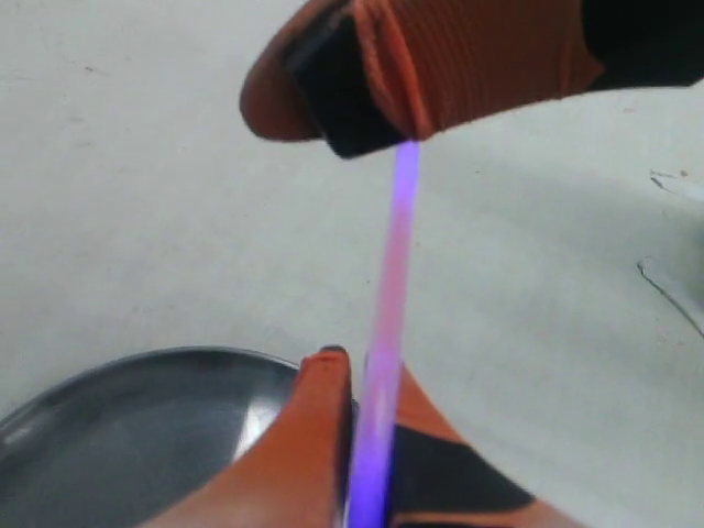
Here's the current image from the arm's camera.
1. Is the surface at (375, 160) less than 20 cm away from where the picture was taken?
Nope.
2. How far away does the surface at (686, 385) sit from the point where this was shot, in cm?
29.0 cm.
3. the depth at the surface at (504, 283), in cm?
30.9 cm.
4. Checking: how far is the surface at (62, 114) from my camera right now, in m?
0.338 m.
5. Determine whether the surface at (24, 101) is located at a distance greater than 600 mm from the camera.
Nope.
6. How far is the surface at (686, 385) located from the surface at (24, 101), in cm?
41.8 cm.
